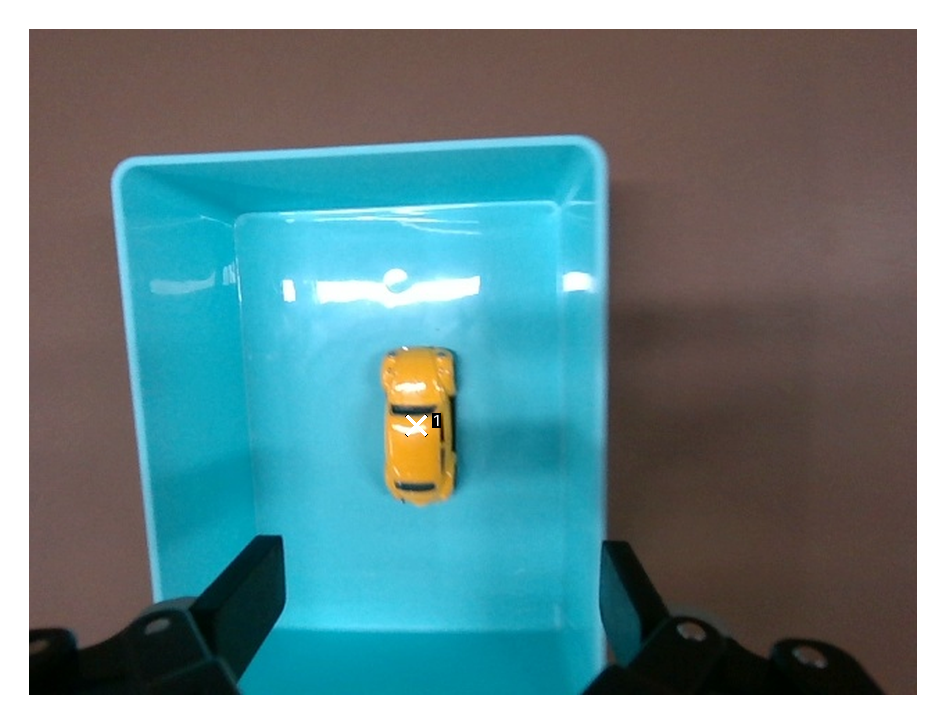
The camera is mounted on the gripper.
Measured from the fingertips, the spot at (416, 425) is 177mm away.
